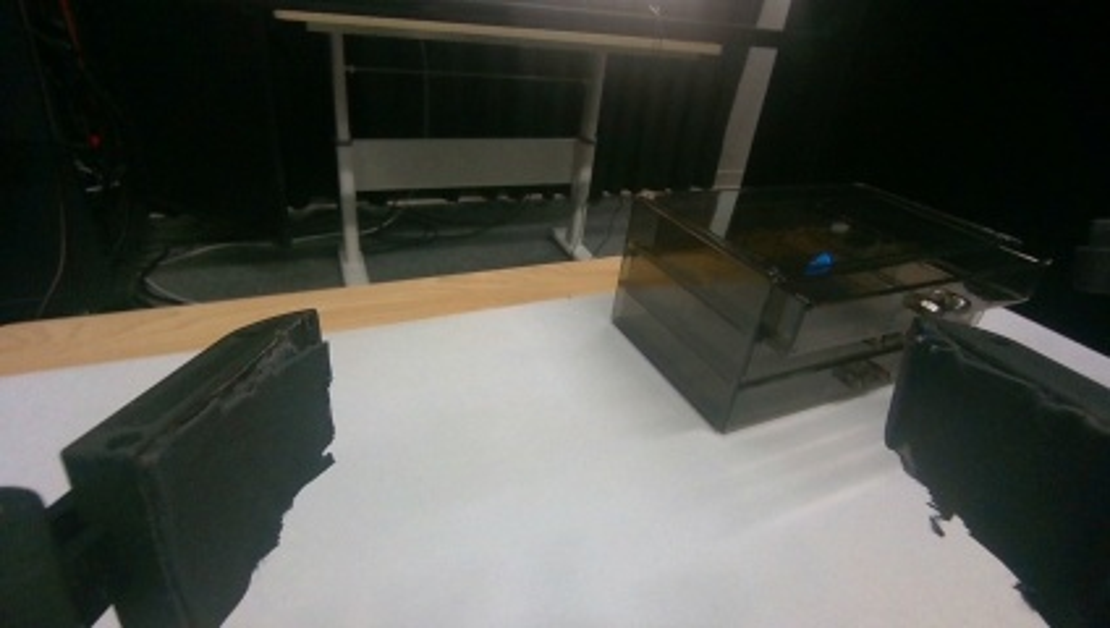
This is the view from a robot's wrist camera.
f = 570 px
### What's the end-to-end length of the box? Tell me briefly.
Roughly 10.7 inches.

